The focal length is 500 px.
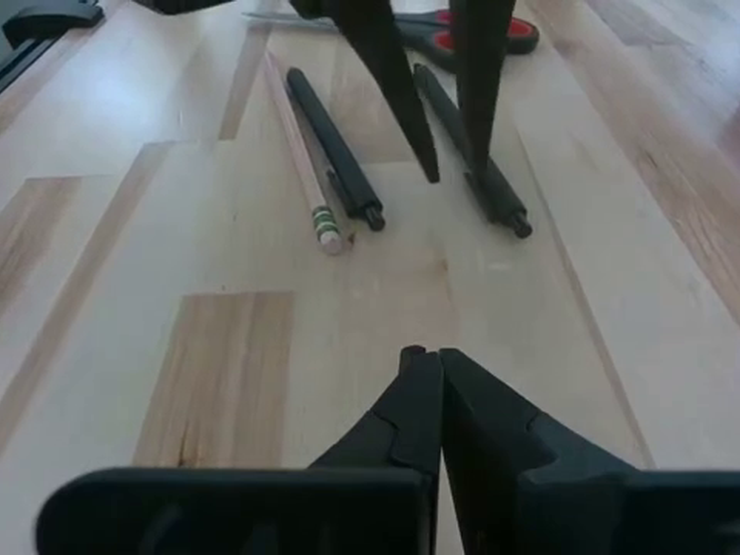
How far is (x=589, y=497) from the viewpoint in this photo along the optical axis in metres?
0.041

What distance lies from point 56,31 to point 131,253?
261mm

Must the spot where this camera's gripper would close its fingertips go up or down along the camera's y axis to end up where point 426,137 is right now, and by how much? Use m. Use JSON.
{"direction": "up", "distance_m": 0.064}

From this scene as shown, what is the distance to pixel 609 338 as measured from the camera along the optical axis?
0.150m

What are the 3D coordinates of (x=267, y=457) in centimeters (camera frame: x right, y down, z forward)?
(-2.6, 4.6, 12.9)

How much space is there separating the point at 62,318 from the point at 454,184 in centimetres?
15.1

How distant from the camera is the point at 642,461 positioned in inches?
4.82

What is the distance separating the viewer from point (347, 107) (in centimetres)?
25.9

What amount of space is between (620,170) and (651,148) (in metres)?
0.026

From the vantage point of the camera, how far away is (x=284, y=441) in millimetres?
132

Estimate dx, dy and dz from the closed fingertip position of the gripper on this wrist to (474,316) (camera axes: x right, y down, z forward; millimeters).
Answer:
(18, -7, 50)

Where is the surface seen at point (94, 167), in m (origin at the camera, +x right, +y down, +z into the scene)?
(-0.124, -0.050, 0.229)

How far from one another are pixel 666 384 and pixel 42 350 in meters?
0.186

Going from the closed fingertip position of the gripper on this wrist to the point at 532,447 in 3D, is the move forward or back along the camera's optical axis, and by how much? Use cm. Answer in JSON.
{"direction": "back", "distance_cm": 4.6}

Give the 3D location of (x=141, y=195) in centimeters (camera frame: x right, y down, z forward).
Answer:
(-9.6, -3.5, 21.3)

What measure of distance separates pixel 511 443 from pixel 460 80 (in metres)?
0.125

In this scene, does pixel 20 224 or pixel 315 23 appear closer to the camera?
pixel 20 224

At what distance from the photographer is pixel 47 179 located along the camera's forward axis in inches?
8.80

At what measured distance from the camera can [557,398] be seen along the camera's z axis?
13.6 cm

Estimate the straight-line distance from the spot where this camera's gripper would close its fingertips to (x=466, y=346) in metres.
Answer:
0.044

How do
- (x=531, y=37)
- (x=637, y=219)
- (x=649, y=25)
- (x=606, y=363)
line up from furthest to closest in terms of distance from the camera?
1. (x=649, y=25)
2. (x=531, y=37)
3. (x=637, y=219)
4. (x=606, y=363)

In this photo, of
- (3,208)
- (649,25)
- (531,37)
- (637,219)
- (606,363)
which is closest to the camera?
(606,363)

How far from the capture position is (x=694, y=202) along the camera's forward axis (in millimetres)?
192

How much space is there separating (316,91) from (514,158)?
117 millimetres

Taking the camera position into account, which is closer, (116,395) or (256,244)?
(116,395)

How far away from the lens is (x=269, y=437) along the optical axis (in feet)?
0.437
